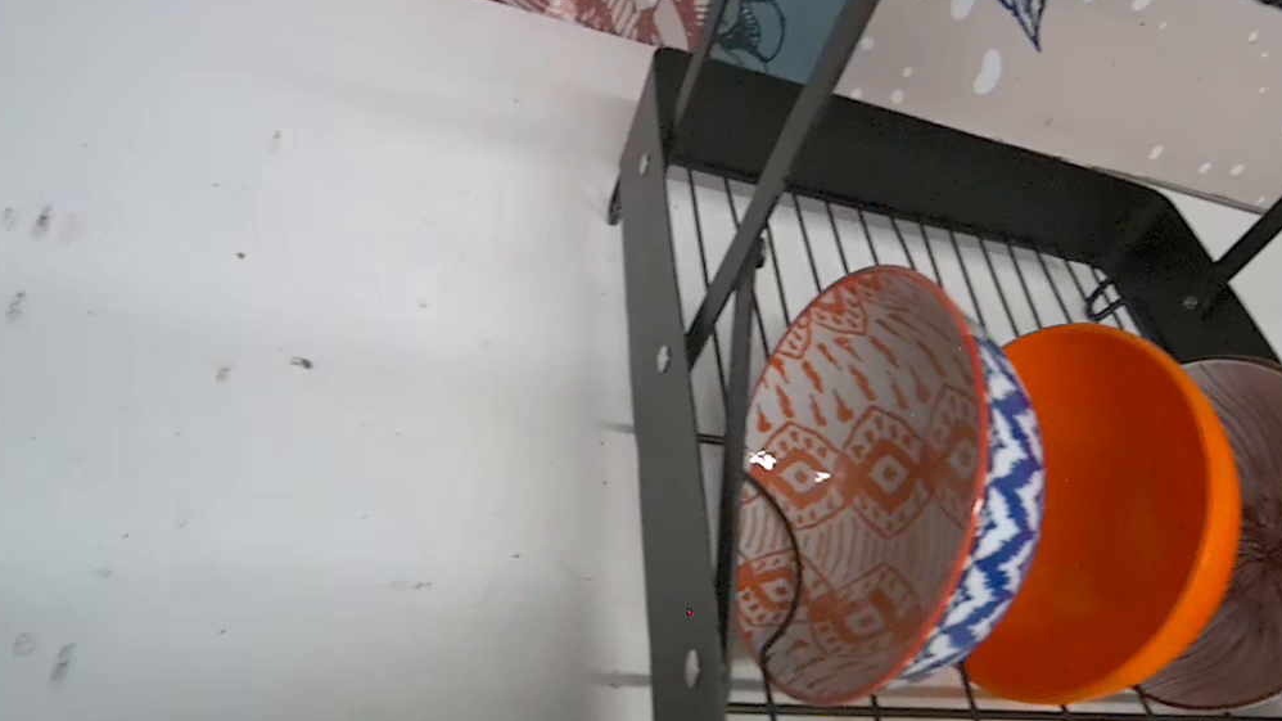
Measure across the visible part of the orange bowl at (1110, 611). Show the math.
Actual span ~ 9.9 cm
Edge pixels: (1090, 698), (1135, 337)
Apparent span = sqrt((1135 - 1090)**2 + (698 - 337)**2) = 364 px
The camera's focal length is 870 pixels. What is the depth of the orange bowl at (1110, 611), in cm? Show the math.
Distance = focal length * actual span / apparent span = 870 * 9.9 / 364 = 23.7 cm
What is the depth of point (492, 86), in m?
0.43
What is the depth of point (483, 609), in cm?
26.2
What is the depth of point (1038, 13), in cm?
56.7
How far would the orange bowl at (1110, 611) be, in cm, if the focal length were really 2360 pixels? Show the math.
Distance = focal length * actual span / apparent span = 2360 * 9.9 / 364 = 64.2 cm
